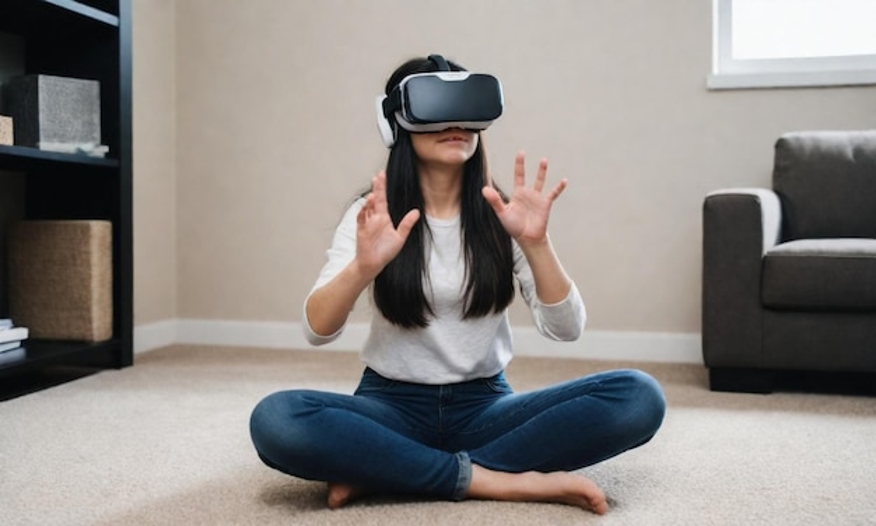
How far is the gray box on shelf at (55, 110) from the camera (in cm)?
265.6
